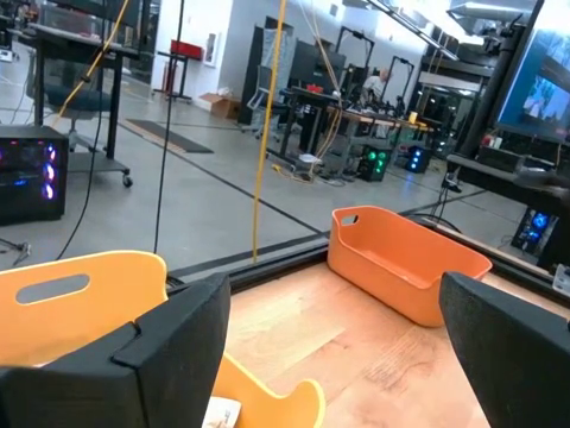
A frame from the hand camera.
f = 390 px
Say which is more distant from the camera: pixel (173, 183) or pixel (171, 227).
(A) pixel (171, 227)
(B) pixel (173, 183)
(B)
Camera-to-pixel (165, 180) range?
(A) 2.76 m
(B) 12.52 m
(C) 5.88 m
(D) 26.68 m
(A)
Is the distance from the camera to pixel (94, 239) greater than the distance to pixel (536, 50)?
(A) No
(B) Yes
(B)
